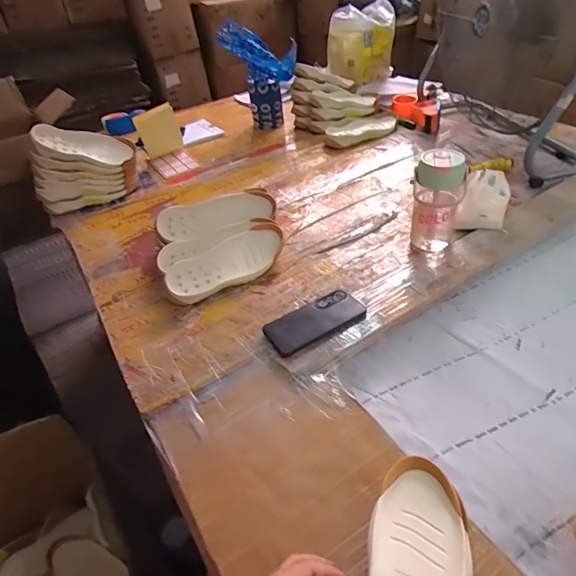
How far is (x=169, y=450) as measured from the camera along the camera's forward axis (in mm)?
577

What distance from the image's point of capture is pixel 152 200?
114.8 cm

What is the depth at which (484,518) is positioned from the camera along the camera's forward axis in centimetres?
49.9

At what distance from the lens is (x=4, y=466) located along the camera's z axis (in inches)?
34.63

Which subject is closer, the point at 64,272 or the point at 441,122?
the point at 441,122

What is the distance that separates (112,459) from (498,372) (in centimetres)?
134.8

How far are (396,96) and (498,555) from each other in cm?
135.7

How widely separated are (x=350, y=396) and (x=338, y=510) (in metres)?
0.16

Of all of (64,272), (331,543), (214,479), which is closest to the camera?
(331,543)

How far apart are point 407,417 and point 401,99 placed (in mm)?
1156

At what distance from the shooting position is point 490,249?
0.80 metres

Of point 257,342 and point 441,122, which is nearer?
point 257,342

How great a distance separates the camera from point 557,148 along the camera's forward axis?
108.3cm

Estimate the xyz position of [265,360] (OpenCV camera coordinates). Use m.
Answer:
(-0.036, 0.115, 0.659)

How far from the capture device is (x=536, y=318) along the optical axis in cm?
73.8

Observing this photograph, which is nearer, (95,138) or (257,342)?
(257,342)

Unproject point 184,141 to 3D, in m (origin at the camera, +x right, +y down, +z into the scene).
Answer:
(-0.346, -0.490, 1.388)

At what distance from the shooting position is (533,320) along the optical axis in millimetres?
735

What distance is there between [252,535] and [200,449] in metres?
0.14

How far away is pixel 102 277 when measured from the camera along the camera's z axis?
89.3 cm

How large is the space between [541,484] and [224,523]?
0.40 m

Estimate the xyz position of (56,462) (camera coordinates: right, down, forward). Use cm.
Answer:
(-51.7, 38.8, 92.8)

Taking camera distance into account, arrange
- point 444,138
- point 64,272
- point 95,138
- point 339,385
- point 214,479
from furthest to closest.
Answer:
point 64,272
point 444,138
point 95,138
point 339,385
point 214,479
